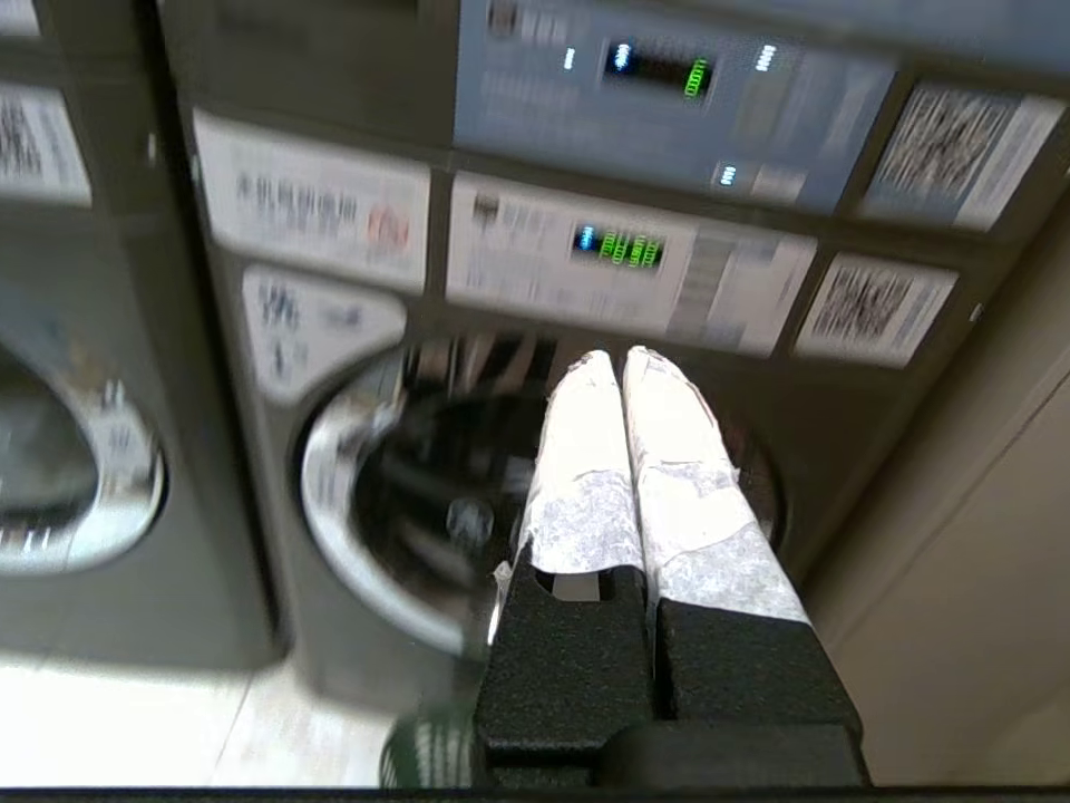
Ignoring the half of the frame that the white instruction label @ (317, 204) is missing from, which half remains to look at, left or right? left
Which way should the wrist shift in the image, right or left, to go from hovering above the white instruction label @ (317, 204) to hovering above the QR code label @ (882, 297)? right
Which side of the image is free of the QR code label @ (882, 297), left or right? left
